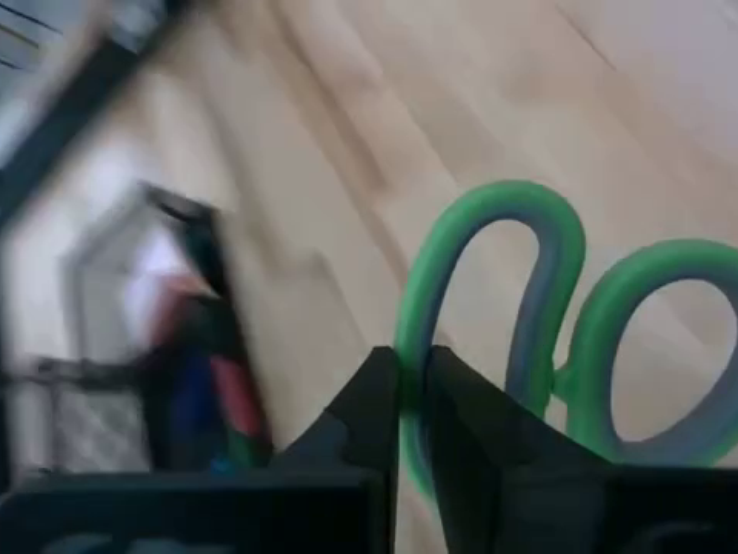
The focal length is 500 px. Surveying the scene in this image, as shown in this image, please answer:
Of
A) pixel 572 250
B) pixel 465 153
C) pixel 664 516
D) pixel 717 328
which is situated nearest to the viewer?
pixel 664 516

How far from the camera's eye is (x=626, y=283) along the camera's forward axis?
0.097m

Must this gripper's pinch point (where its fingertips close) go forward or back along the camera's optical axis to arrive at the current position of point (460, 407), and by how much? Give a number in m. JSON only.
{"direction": "back", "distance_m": 0.034}

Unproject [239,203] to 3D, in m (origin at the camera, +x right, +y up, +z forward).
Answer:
(-0.093, 0.052, 0.355)

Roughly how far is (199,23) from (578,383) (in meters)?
0.458

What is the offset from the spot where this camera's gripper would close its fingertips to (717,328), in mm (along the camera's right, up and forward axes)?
(136, -1, 97)

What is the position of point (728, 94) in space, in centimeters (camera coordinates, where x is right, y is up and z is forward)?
(15.8, 8.0, 22.0)

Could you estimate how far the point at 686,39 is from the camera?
0.234m

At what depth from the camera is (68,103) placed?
46.9 cm

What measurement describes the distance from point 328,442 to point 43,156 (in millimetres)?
552

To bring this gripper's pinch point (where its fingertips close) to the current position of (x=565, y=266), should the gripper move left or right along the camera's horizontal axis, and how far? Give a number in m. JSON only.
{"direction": "right", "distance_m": 0.030}

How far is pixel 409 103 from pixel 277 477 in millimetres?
295

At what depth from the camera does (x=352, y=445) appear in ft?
0.210

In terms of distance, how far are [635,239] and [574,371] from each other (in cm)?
15.2

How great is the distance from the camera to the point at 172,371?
312 mm

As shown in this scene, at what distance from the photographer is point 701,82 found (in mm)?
226

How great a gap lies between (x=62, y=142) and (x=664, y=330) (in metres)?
0.536

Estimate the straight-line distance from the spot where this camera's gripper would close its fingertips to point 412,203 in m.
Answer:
0.189

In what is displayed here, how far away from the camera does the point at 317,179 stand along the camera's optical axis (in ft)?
1.069

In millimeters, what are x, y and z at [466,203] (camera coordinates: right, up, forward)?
(19, 14, 98)

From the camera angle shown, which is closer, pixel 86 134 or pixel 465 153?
pixel 465 153

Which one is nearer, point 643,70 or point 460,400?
point 460,400

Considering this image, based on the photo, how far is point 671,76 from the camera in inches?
9.18

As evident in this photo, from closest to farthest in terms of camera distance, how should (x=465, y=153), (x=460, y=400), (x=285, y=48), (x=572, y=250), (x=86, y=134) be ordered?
(x=460, y=400) < (x=572, y=250) < (x=465, y=153) < (x=285, y=48) < (x=86, y=134)

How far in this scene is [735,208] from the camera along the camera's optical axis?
21.0cm

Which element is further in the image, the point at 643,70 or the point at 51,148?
the point at 51,148

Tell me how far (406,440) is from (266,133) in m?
0.305
